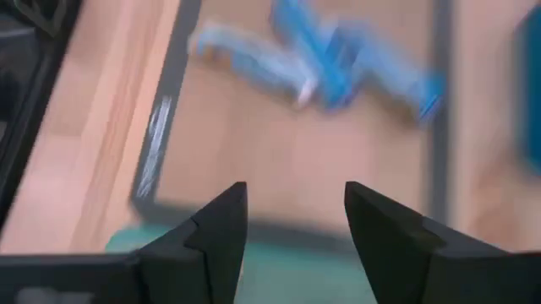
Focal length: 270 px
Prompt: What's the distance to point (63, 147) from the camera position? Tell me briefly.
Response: Measured from the camera, point (63, 147) is 10.6 inches away.

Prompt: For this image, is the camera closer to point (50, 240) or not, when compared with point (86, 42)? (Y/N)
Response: Y.

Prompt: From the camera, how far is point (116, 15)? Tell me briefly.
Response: The distance between the lens and point (116, 15) is 11.7 inches.

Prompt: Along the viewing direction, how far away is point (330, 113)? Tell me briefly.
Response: By my estimate, point (330, 113) is 10.6 inches from the camera.

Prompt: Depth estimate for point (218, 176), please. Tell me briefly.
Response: In camera coordinates, point (218, 176) has a depth of 10.2 inches.

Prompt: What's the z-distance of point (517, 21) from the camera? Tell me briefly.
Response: From the lens, point (517, 21) is about 11.3 inches away.

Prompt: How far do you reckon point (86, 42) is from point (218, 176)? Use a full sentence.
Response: The real-world distance between point (86, 42) and point (218, 176) is approximately 8.2 inches.

